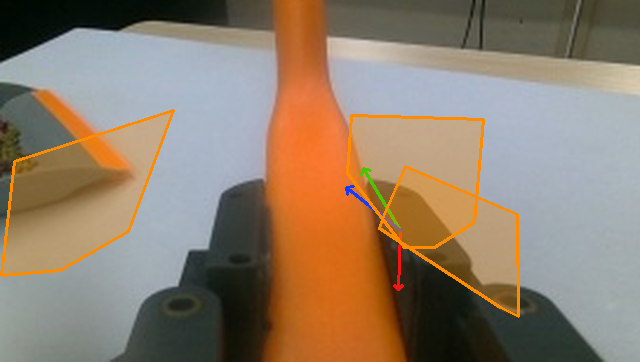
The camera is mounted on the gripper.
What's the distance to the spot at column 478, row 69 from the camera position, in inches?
17.5 in
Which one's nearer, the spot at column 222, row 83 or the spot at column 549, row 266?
the spot at column 549, row 266
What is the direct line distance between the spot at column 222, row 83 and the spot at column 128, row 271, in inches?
8.5 in
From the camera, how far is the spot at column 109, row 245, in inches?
9.8 in
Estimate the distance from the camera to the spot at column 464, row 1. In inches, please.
53.5 in
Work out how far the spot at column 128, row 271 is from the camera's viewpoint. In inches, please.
9.2 in
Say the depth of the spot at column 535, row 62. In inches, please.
17.7 in
